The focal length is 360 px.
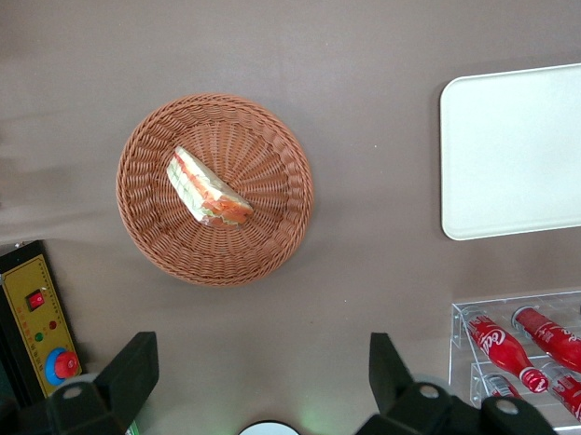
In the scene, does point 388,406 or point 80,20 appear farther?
point 80,20

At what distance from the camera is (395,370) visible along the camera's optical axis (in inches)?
4.53

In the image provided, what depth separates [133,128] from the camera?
0.568m

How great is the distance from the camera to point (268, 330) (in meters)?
0.655

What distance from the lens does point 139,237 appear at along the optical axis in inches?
21.79

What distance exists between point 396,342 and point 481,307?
16.7cm

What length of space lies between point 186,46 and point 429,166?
0.424m

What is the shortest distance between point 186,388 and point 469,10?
2.621 feet

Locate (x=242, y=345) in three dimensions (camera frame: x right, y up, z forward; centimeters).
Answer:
(-8.9, -23.5, 66.1)

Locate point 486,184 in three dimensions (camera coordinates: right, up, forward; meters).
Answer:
(0.327, 0.054, 0.599)

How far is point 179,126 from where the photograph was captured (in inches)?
21.69

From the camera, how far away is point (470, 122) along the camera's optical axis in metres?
0.575

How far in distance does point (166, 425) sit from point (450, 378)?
560 mm

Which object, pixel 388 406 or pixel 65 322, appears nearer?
pixel 388 406

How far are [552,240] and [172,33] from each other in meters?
0.713

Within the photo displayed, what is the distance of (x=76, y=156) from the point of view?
0.576m

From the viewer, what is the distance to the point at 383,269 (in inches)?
24.93

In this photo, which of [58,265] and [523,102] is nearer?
[523,102]

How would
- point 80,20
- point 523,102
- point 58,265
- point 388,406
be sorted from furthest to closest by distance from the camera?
1. point 58,265
2. point 523,102
3. point 80,20
4. point 388,406

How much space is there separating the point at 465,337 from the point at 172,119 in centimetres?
63.1

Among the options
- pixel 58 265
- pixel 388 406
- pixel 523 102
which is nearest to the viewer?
pixel 388 406

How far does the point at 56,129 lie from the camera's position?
0.565m

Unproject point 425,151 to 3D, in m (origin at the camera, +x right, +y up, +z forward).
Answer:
(0.220, 0.107, 0.586)
